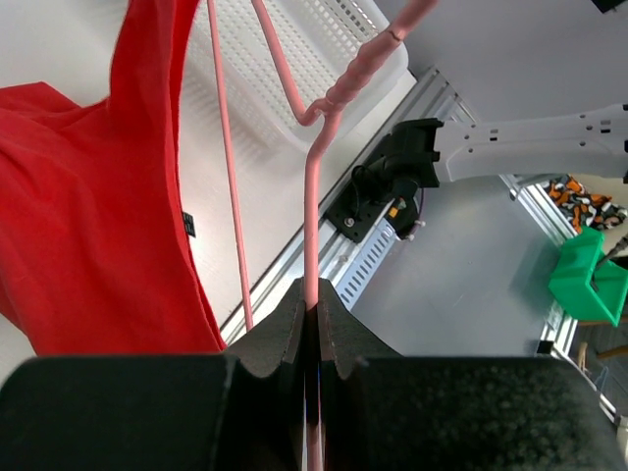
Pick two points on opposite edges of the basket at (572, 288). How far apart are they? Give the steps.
Physical size ≈ 17.6 cm
Edge pixels: (579, 319), (603, 235)
Apparent size = √((603 - 579)² + (319 - 235)²) = 87 px
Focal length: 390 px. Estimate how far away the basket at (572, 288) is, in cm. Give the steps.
Distance from the camera = focal length × physical size / apparent size = 390 × 17.6 / 87 = 78.9 cm
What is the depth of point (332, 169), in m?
0.58
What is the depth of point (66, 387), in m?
0.03
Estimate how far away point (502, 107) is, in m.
0.72
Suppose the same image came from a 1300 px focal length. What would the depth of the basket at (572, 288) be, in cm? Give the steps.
Distance from the camera = focal length × physical size / apparent size = 1300 × 17.6 / 87 = 263.0 cm
